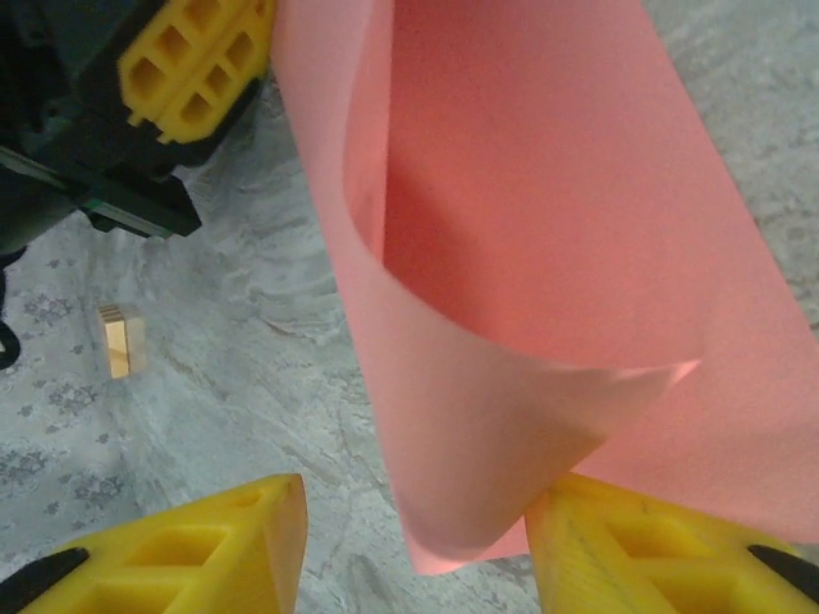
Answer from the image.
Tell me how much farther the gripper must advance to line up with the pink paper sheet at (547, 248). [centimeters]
2.7 cm

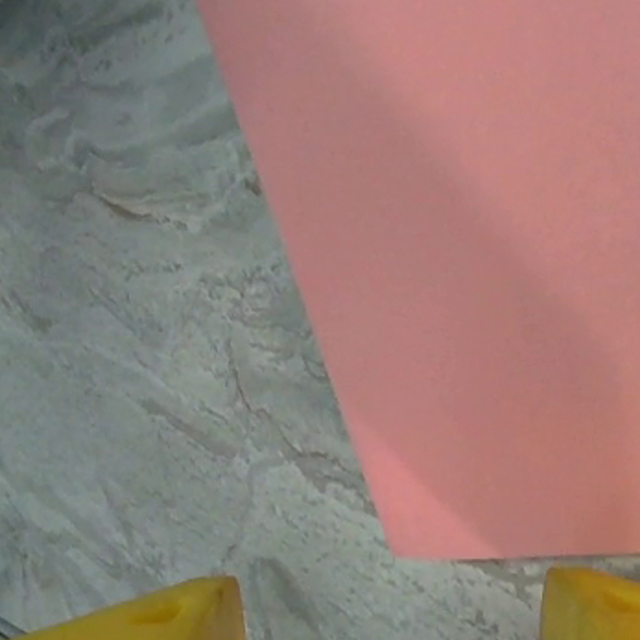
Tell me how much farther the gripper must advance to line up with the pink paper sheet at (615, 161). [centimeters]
1.4 cm

